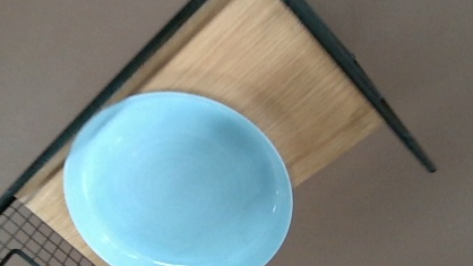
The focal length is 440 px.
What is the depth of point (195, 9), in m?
0.302
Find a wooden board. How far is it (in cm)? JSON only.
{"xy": [243, 53], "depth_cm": 31.2}
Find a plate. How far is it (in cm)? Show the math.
Position in the image: (179, 195)
Edges: (70, 152), (286, 231)
Apparent span = √((286 − 70)² + (231 − 152)²) = 230 px
Real span ≈ 18.1 cm
Depth = focal length × real span ÷ apparent span = 440 × 18.1 ÷ 230 = 34.6 cm
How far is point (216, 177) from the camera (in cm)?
35.9
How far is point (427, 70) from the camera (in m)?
0.455
